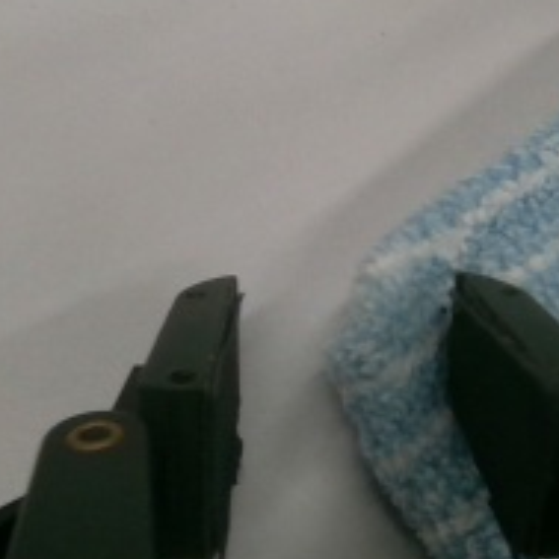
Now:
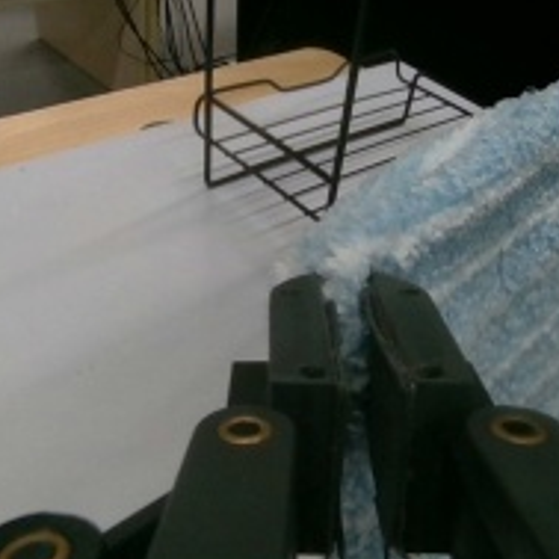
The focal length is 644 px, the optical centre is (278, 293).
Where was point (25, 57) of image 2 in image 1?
out of view
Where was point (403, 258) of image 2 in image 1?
moved
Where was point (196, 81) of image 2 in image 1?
out of view
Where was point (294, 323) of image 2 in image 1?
on the gripper
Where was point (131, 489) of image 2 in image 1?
[269, 166]
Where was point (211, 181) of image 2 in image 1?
out of view
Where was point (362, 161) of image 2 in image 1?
out of view
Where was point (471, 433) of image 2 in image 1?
on the gripper
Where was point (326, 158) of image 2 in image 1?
out of view
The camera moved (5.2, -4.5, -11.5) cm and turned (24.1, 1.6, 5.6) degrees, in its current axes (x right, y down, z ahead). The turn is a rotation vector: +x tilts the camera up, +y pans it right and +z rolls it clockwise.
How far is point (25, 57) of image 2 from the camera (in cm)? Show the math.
In image 1: out of view, so can't triangulate
Depth by eye ≈ 191.2 cm
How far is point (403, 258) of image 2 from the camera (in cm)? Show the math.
In image 1: it moved, so can't triangulate
Depth by eye ≈ 11.5 cm
